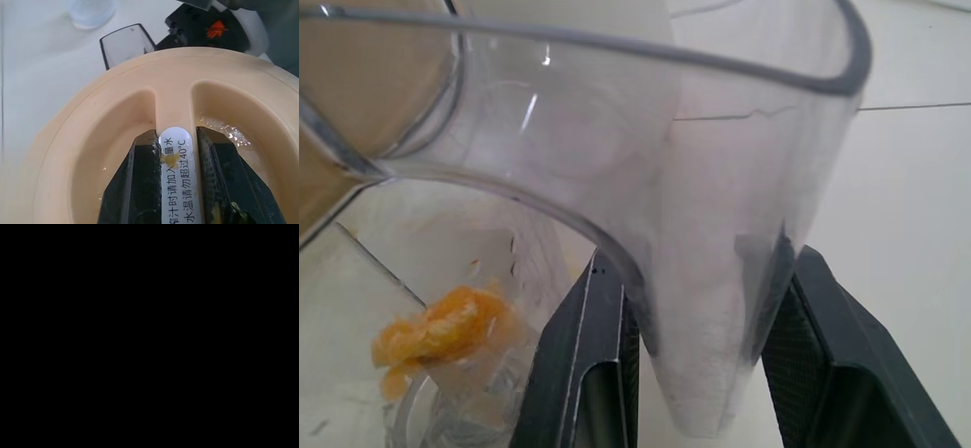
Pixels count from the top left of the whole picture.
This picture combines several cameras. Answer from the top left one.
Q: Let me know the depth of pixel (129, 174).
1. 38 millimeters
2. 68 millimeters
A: 2.
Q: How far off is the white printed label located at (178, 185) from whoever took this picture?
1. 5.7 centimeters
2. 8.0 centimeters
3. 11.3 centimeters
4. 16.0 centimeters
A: 2.
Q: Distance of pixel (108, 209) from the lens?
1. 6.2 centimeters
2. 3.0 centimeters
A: 1.
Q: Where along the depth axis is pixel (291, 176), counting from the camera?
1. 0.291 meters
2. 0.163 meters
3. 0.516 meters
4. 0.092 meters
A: 4.
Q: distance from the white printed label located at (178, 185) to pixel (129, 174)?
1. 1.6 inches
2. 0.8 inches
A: 2.
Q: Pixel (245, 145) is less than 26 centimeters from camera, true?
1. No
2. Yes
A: 2.
